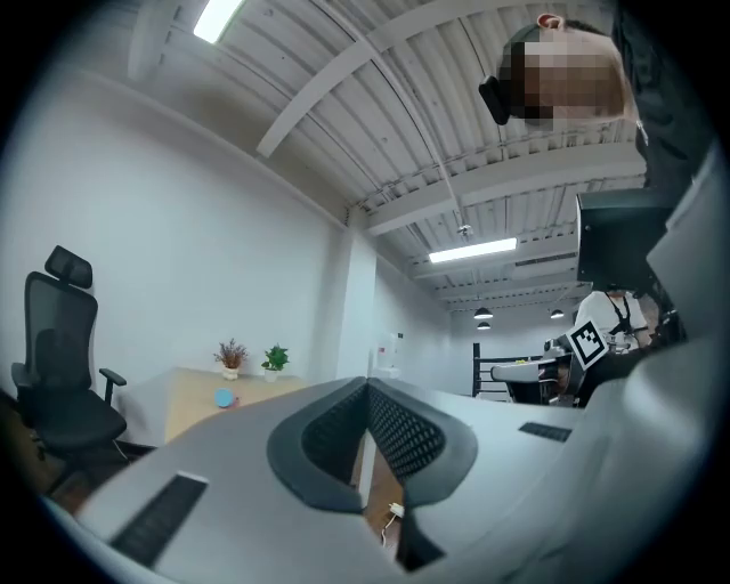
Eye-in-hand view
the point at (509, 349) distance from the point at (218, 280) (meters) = 9.0
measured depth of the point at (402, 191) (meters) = 3.1
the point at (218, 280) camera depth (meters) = 1.7
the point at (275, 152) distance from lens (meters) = 2.2
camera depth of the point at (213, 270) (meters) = 1.6
